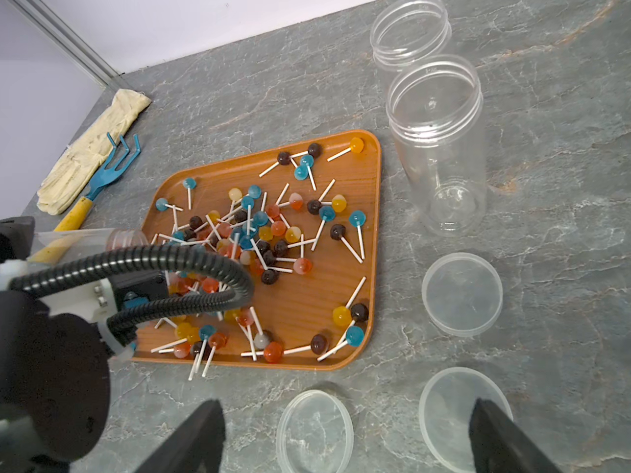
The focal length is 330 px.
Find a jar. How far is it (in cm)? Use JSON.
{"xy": [434, 94], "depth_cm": 18.9}
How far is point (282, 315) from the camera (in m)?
0.291
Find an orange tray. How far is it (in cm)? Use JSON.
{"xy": [297, 302], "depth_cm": 29.1}
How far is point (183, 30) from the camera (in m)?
0.623
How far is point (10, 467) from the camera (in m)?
0.111
